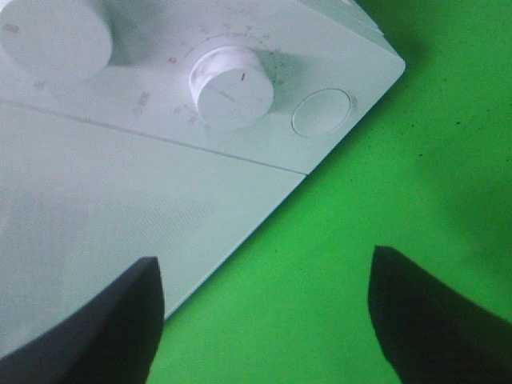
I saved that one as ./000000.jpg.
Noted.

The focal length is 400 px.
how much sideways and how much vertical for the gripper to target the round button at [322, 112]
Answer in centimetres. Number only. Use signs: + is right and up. [3.9, 2.6]
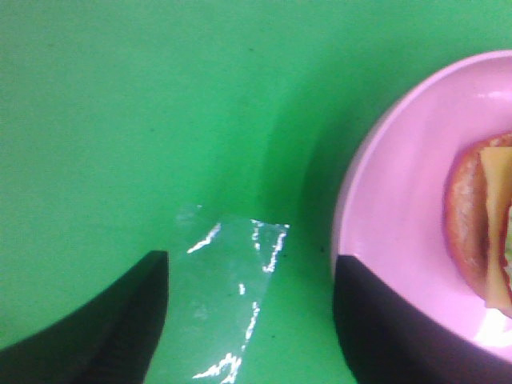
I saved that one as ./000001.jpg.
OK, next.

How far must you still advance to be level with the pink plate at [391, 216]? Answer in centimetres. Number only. 8.9
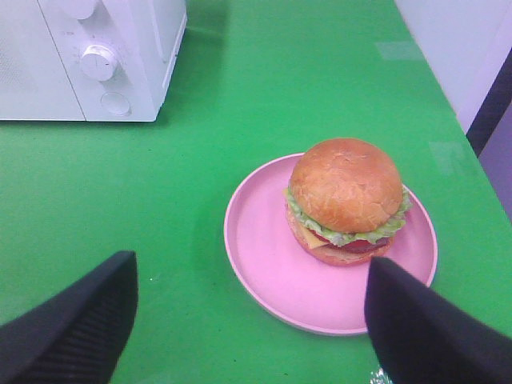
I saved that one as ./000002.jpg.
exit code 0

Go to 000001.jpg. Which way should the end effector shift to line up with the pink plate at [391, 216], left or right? right
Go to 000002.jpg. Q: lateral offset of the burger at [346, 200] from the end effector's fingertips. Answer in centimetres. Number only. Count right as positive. 7.6
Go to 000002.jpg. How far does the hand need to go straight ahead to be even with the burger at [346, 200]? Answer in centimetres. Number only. 19.1
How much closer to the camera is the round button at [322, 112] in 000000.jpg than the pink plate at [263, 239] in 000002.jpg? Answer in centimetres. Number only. 17.7
